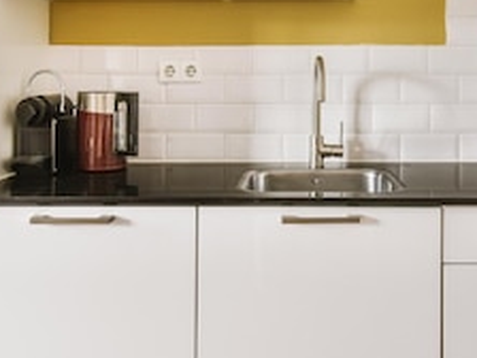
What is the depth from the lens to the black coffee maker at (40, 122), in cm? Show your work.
Opposite edges: (45, 68), (45, 175)
True size across the line of sight: about 35.1 cm
Size in the image = 175 - 68 = 107 px
Focal length: about 760 px
Distance from the camera = focal length * true size / size in the image = 760 * 35.1 / 107 = 249.3 cm
